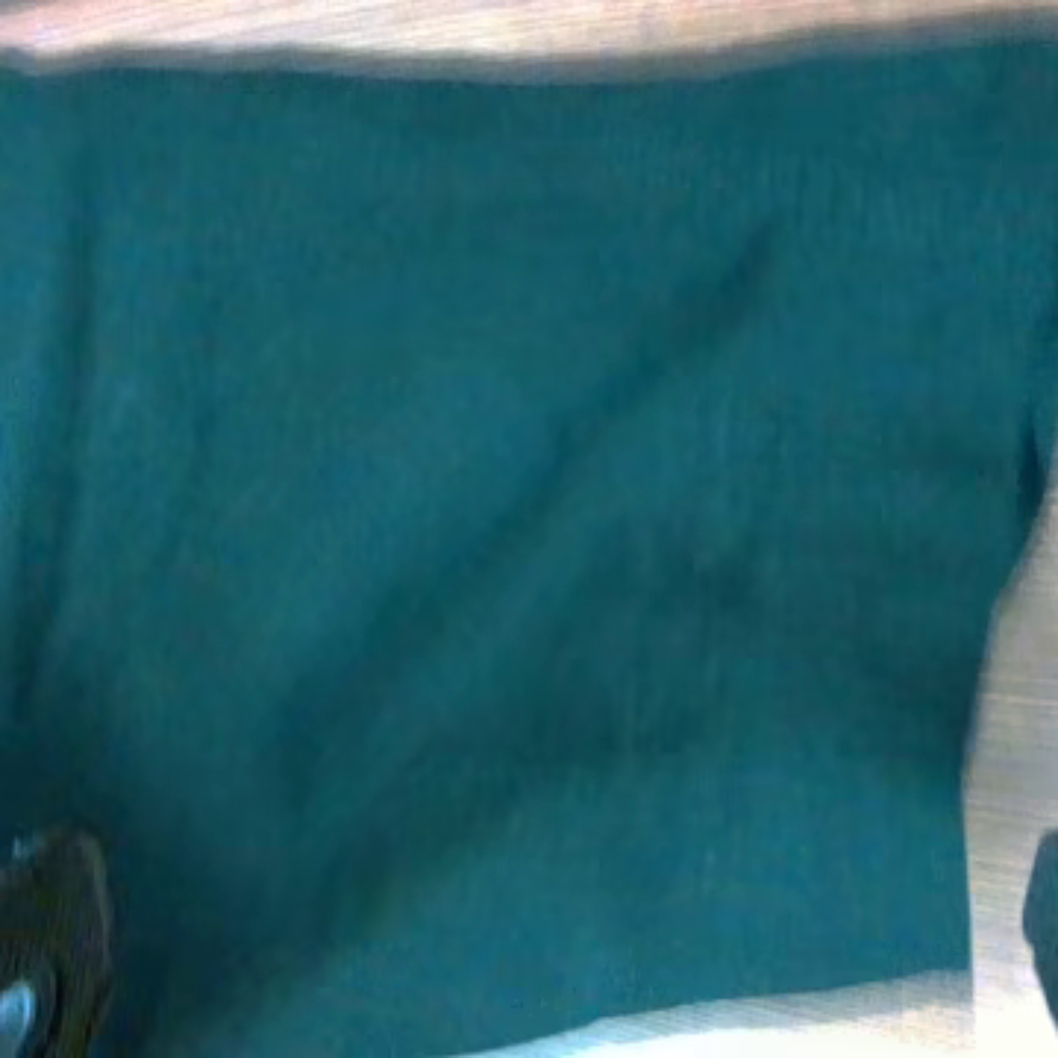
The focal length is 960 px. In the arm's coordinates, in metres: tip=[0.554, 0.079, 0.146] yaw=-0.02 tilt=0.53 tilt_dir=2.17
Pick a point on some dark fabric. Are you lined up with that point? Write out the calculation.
Dark fabric: pixel (386, 454)
Spot straight below the gripper: (789, 665)
Error right in the picture ≈ -0.116 m
Error up in the picture ≈ 0.055 m
Picture right, in the arm's axes = (cos(yaw), sin(yaw)) = (cos(-0.02), sin(-0.02)) = (1.000, -0.020)
Picture up, in the arm's axes = (-sin(yaw), cos(yaw)) = (0.020, 1.000)
Move = error right · picture right + error up · picture up = -0.116 · (1.000, -0.020) + 0.055 · (0.020, 1.000) = (-0.115, 0.057) m
New position = tip + move = (0.554, 0.079) + (-0.115, 0.057) = (0.439, 0.136) m
Length of the move = √((-0.115)² + 0.057²) = 0.128 m
Lined up (within 0.02 m)? 0.128 ≥ 0.02, so no
